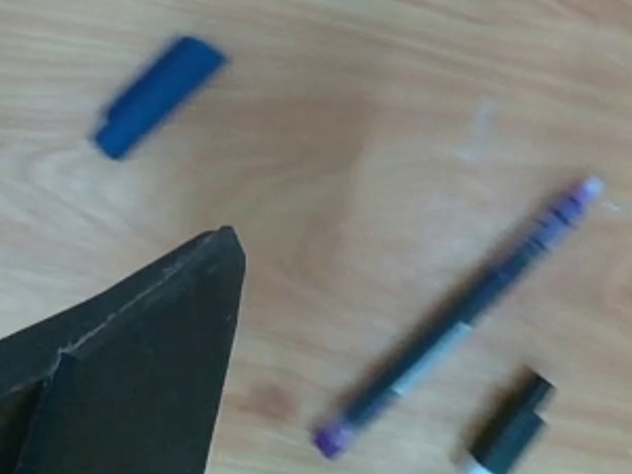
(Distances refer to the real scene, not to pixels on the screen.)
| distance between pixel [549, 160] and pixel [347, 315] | 8.1 cm |
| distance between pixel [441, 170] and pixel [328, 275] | 4.7 cm |
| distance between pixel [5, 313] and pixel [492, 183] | 14.6 cm |
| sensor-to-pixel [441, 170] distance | 25.3 cm |
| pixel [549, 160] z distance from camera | 25.6 cm |
